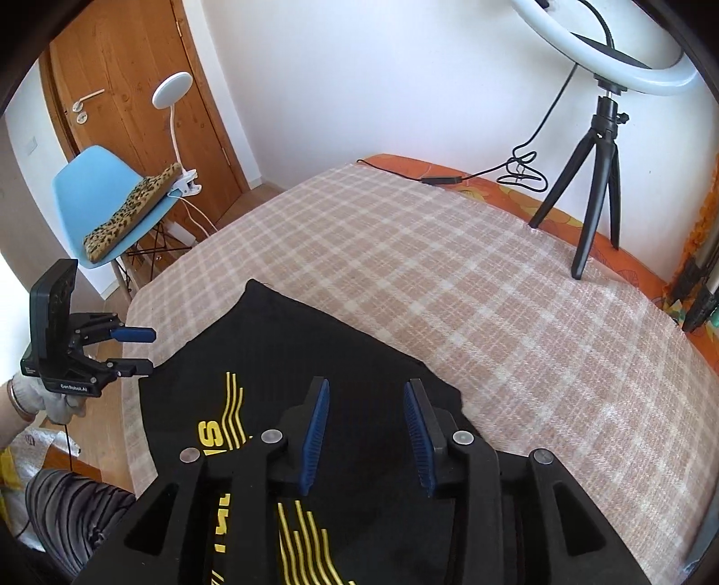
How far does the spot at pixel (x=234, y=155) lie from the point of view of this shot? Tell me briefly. The distance from the camera to the spot at pixel (x=234, y=155) is 51.9in.
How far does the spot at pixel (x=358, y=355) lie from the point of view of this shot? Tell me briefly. The distance from the camera to the spot at pixel (x=358, y=355) is 8.4in.
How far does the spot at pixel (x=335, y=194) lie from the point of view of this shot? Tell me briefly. The distance from the camera to the spot at pixel (x=335, y=194) is 17.1in.
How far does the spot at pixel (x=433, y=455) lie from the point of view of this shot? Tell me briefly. The distance from the camera to the spot at pixel (x=433, y=455) is 2.8in.
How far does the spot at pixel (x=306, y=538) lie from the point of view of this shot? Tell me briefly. The distance from the camera to the spot at pixel (x=306, y=538) is 5.3in.
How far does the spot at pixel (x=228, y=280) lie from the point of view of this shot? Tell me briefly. The distance from the camera to the spot at pixel (x=228, y=280) is 13.4in.
